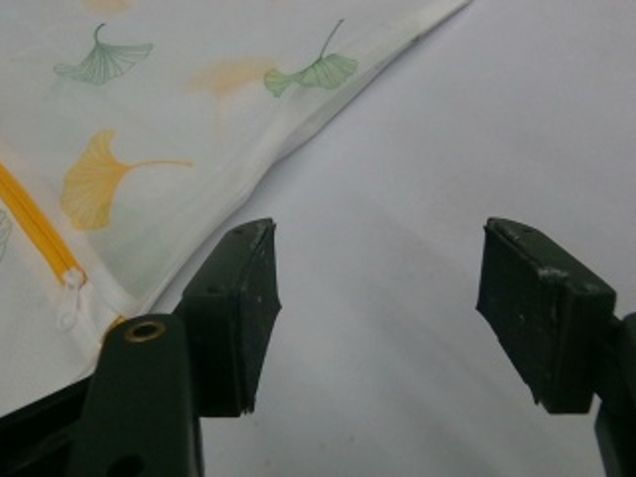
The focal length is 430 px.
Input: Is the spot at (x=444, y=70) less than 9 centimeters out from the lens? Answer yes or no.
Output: no
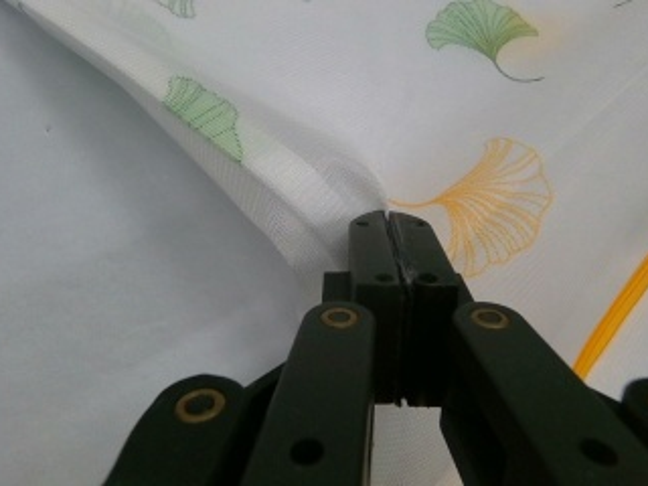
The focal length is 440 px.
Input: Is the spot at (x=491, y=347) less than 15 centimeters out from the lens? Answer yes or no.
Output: yes
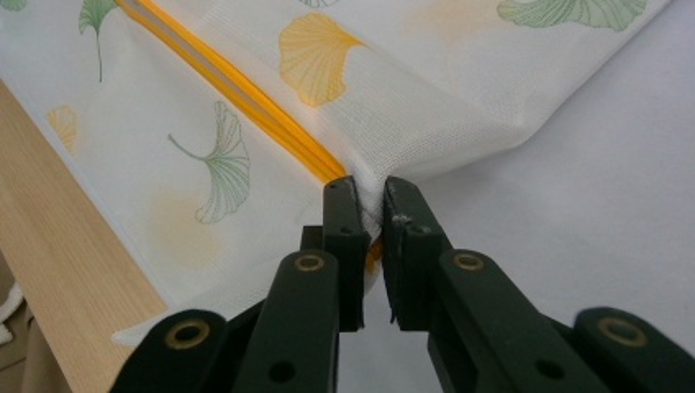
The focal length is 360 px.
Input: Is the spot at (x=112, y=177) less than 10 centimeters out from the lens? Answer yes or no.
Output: no
